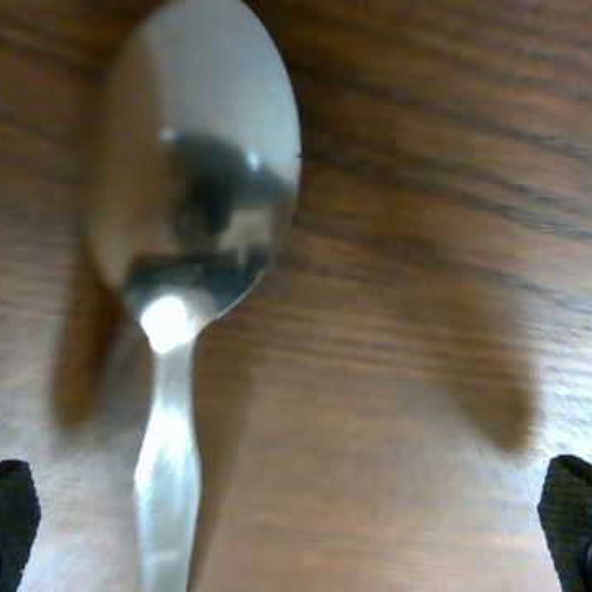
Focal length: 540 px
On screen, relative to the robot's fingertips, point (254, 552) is lower.
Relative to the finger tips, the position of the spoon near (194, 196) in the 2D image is higher.
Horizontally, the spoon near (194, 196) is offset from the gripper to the left.
